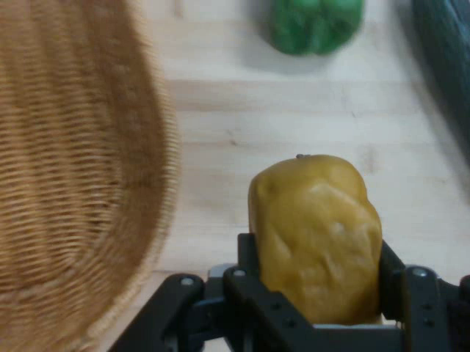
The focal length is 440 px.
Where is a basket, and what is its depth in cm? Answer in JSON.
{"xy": [73, 169], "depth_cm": 31.7}
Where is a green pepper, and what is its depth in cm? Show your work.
Location: (314, 25)
Edge pixels: (269, 27), (359, 27)
Size in pixels = 359 - 269 = 90 px
Actual size ~ 6.8 cm
Depth = focal length * actual size / size in pixels = 440 * 6.8 / 90 = 33.2 cm
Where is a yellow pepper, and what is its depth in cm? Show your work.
Location: (316, 235)
Edge pixels: (255, 240), (382, 240)
Size in pixels = 382 - 255 = 127 px
Actual size ~ 4.3 cm
Depth = focal length * actual size / size in pixels = 440 * 4.3 / 127 = 14.9 cm
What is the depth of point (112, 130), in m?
0.318
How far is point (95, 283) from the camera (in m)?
0.289
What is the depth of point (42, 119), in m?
0.319
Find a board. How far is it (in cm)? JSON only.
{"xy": [257, 118], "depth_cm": 34.0}
